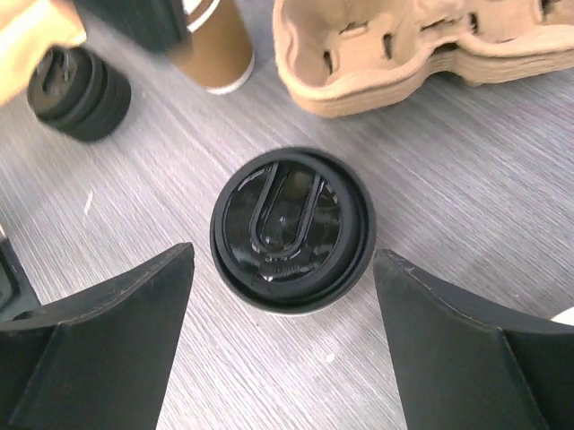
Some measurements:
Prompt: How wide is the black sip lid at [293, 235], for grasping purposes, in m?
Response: 0.084 metres

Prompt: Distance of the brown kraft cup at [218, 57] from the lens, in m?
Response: 0.284 metres

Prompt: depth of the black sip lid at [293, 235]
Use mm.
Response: 170 millimetres

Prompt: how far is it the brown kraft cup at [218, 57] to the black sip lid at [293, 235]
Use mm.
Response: 188 millimetres

